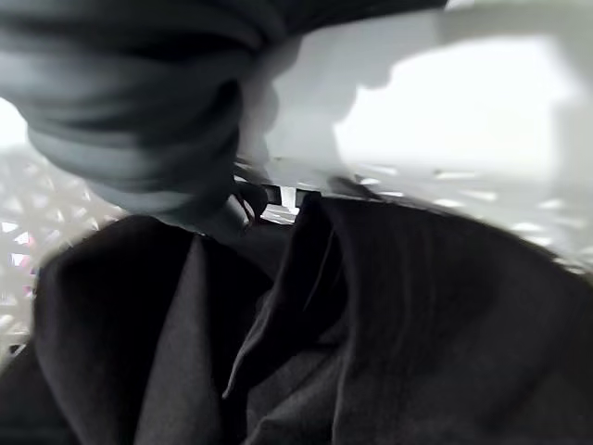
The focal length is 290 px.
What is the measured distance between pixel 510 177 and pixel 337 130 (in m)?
0.04

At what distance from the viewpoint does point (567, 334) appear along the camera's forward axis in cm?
8.5

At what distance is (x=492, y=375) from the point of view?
0.09 meters

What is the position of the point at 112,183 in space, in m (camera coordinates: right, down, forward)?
(-0.044, -0.014, 0.076)

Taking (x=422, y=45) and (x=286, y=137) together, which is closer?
(x=422, y=45)

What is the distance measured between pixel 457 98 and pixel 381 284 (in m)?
0.06

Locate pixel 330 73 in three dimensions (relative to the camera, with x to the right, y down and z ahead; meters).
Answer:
(0.011, -0.038, 0.068)

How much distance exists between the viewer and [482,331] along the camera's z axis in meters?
0.09

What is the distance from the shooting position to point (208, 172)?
8.2cm

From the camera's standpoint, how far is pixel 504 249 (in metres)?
0.09

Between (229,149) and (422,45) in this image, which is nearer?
(422,45)

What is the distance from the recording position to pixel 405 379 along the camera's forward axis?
9.2 cm

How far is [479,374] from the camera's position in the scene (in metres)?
0.09

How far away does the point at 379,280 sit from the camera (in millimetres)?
98

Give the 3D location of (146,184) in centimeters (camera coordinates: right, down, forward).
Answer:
(-3.5, -1.4, 7.6)

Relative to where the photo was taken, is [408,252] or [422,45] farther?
[408,252]

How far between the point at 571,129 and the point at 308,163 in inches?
2.33

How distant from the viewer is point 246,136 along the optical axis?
9.3 cm

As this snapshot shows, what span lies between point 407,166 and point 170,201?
65 millimetres

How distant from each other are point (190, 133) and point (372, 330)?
0.08m

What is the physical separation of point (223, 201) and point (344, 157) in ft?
0.13
